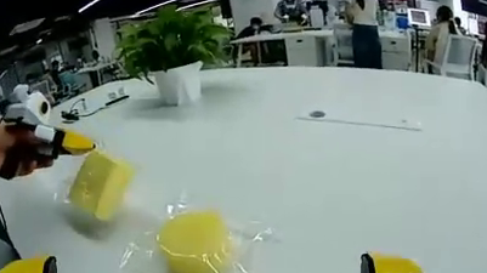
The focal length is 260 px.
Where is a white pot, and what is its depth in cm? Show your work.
Pixel: (179, 84)
Edges: (159, 91), (199, 81)
Size in pixels = sqrt((199 - 159)^2 + (91 - 81)^2) = 41 px
Real size: about 13.4 cm
Distance = focal length * real size / size in pixels = 260 * 13.4 / 41 = 85.0 cm
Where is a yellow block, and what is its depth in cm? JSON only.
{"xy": [98, 188], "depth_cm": 33.5}
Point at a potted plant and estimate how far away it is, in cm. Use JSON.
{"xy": [168, 47], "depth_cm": 67.1}
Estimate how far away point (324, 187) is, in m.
0.335
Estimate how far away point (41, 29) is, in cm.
505.7
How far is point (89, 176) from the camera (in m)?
0.348
